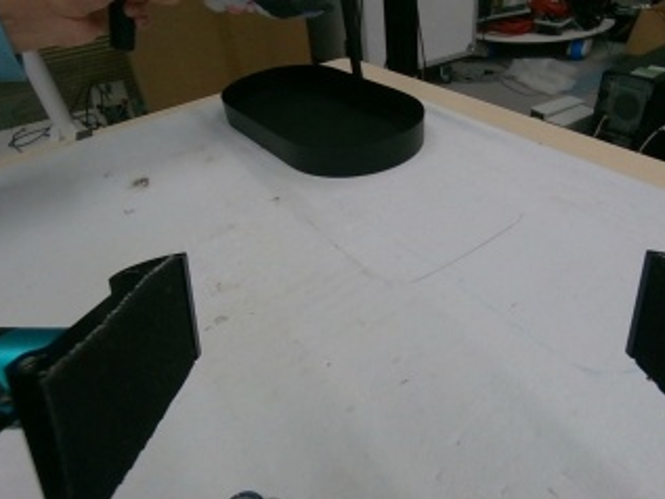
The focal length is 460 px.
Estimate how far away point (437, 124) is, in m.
0.505
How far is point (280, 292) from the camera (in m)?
0.310
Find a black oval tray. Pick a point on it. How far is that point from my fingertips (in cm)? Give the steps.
Where the fingertips would meet: pixel (399, 277), depth ≈ 11.2 cm
Black oval tray: pixel (338, 124), depth ≈ 52.2 cm
Ahead = object depth − fingertip depth = 52.2 − 11.2 = 41.0 cm
Right of the fingertips ≈ -3.7 cm
Down from the fingertips ≈ -15.1 cm
Total distance = √(ahead² + right² + down²) = √(41.0² + (-3.7)² + (-15.1)²) = 43.8 cm
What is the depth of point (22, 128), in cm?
237.8
